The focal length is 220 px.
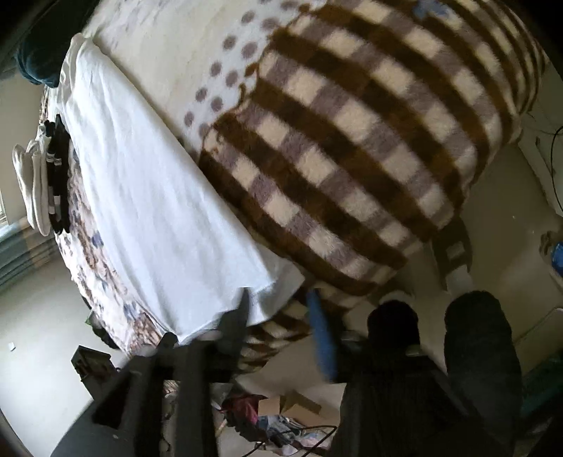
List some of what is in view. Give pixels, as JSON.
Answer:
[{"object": "dark teal cloth", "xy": [39, 46]}]

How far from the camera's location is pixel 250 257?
11.6cm

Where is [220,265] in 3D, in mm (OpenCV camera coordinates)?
(-37, 18, 134)

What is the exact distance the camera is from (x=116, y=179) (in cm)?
16.5

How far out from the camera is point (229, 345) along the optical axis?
2.75 inches

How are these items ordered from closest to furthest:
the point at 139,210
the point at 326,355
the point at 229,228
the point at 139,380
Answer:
the point at 139,380 < the point at 326,355 < the point at 229,228 < the point at 139,210

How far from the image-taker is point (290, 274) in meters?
0.119

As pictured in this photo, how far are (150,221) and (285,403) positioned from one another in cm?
119.5

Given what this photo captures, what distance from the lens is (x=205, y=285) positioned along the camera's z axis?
14.9 cm

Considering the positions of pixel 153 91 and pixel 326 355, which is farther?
pixel 153 91

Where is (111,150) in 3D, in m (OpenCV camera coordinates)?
(-0.168, -0.088, 0.155)

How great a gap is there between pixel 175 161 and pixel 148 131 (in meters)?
0.044

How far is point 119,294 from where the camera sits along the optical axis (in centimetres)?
32.1

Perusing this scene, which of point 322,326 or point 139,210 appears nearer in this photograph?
point 322,326

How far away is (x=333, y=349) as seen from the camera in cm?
6.8

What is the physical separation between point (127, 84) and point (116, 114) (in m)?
0.031

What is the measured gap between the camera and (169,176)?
129mm

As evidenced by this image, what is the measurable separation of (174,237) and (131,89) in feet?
0.477
